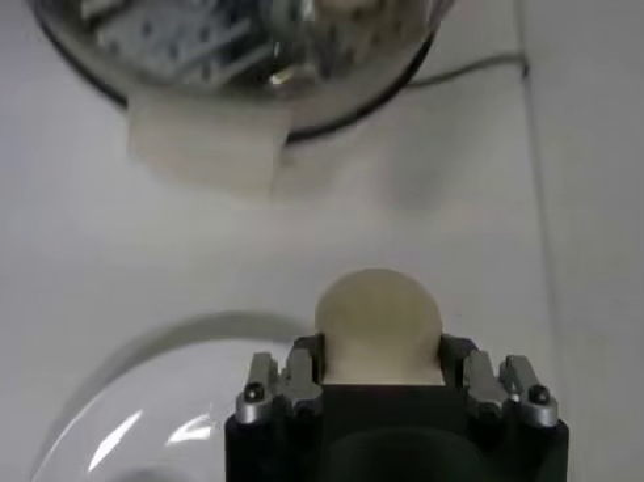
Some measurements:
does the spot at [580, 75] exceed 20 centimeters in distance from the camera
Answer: Yes
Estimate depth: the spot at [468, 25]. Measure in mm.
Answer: 558 millimeters
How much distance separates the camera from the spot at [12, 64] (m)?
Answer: 0.48 meters
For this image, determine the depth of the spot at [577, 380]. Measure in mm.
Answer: 398 millimeters
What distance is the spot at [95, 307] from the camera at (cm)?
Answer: 44 centimeters
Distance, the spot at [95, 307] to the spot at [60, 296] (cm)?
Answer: 3 centimeters
